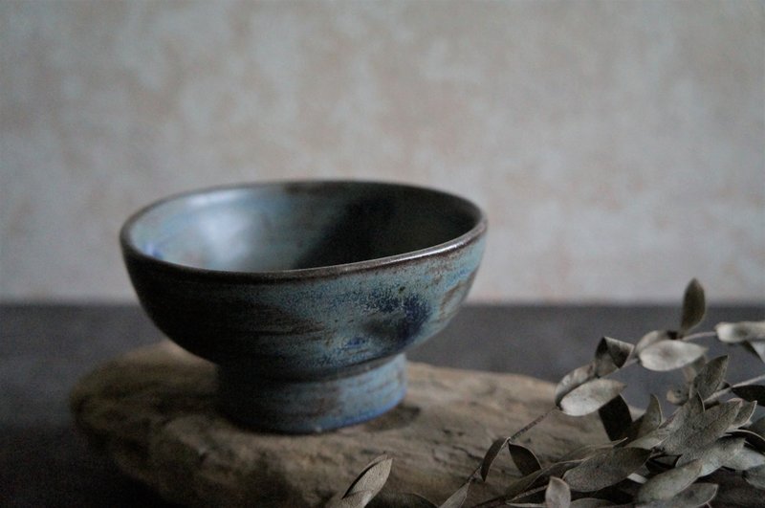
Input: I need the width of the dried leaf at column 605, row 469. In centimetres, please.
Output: 1.0
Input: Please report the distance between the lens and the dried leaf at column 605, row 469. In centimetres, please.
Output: 36.8
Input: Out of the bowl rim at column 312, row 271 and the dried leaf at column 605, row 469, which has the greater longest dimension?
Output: bowl rim
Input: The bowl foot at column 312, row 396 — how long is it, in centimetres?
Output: 7.0
